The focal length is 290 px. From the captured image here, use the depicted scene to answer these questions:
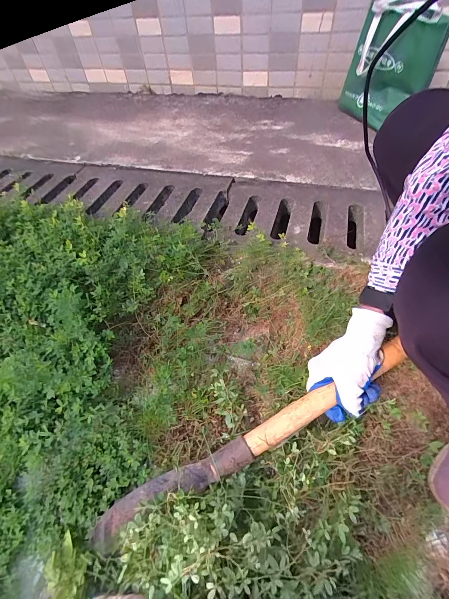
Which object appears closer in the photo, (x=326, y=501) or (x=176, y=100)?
(x=326, y=501)

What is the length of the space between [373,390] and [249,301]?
0.254 m

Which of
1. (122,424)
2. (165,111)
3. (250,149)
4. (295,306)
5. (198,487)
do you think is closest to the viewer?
(198,487)

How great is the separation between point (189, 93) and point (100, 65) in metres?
0.403

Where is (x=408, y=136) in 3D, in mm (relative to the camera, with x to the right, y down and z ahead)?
(250, -221, 401)

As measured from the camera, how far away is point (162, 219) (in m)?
0.749

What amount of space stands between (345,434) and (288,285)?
284 mm

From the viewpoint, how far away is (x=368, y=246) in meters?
0.625

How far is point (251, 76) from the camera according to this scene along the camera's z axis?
111.6cm

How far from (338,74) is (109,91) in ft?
3.095

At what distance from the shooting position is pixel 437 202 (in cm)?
30.0

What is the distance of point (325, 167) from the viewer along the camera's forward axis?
2.709 ft

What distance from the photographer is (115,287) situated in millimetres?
550

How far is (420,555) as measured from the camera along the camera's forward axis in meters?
0.333

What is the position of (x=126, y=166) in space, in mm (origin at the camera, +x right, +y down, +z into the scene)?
(-311, -419, 933)

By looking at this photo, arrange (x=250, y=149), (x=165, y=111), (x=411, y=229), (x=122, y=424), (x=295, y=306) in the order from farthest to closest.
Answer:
1. (x=165, y=111)
2. (x=250, y=149)
3. (x=295, y=306)
4. (x=122, y=424)
5. (x=411, y=229)

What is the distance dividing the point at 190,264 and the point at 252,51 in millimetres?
958

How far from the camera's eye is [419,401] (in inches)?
17.08

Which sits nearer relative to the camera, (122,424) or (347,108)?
(122,424)

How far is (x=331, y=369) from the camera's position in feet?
1.196

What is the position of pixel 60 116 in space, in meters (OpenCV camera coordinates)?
(-0.644, -0.719, 1.165)

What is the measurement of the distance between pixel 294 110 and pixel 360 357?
0.999 metres

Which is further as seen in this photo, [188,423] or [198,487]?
[188,423]
